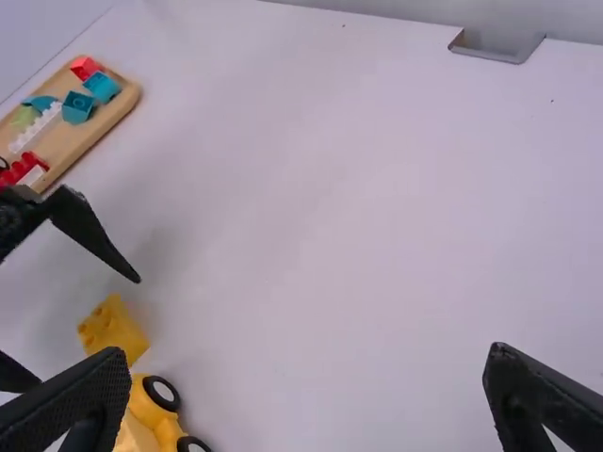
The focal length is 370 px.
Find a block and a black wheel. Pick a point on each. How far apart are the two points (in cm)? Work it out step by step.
Block: at (101, 85), depth: about 48.9 cm
Black wheel: at (160, 390), depth: about 22.9 cm
Gap in the image plane: about 34.5 cm
Depth gap = 48.9 - 22.9 = 26.0 cm
Distance = sqrt(gap in the image plane^2 + depth gap^2) = sqrt(34.5^2 + 26.0^2) = 43.2 cm
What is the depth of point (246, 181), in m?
0.320
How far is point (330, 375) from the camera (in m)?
0.210
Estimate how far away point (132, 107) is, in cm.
46.6
